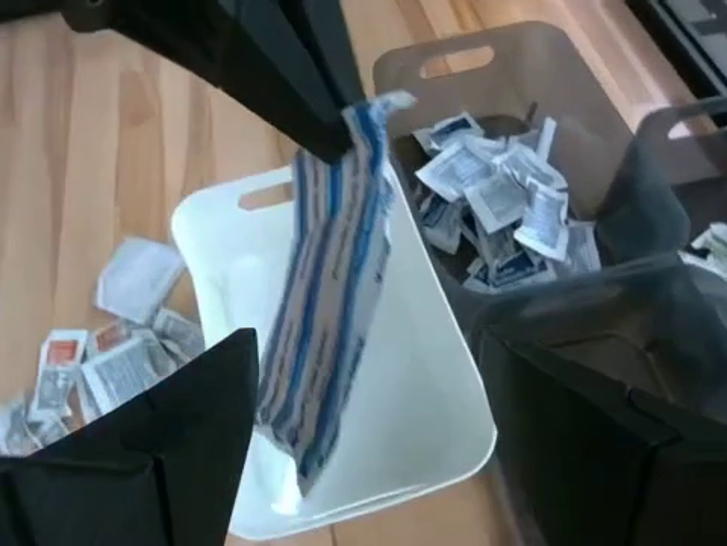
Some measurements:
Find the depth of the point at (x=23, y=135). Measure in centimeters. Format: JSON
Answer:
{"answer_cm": 43.8}
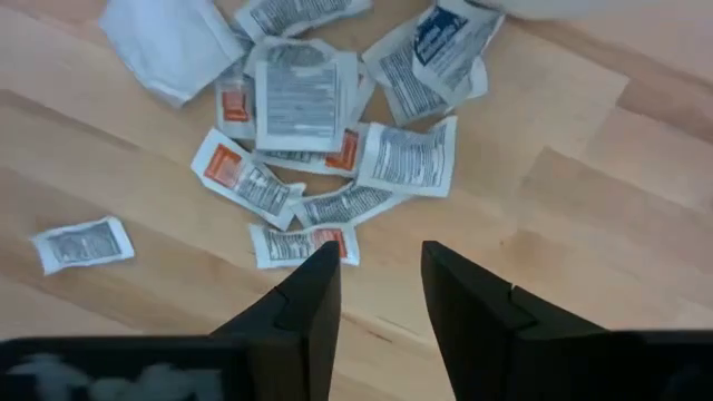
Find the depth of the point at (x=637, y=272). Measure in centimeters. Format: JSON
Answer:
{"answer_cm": 20.4}
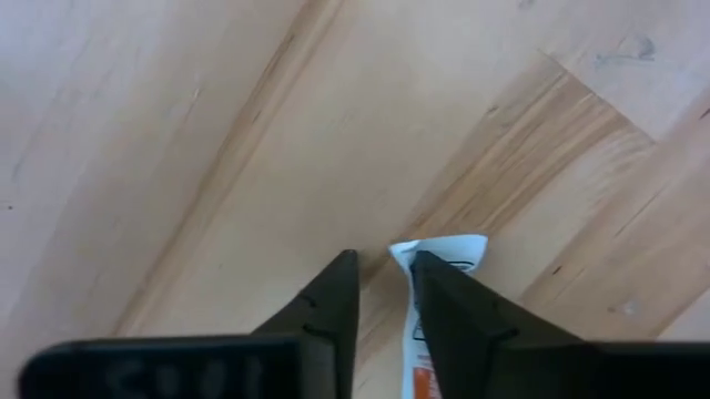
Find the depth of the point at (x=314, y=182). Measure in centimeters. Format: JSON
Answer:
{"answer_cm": 8.6}
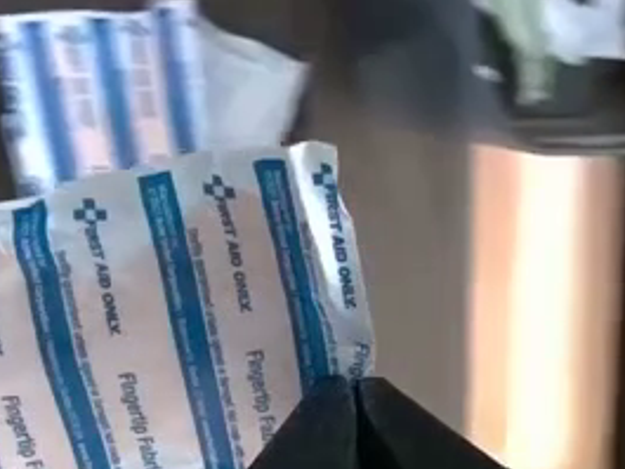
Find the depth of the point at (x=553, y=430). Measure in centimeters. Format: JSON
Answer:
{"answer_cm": 33.2}
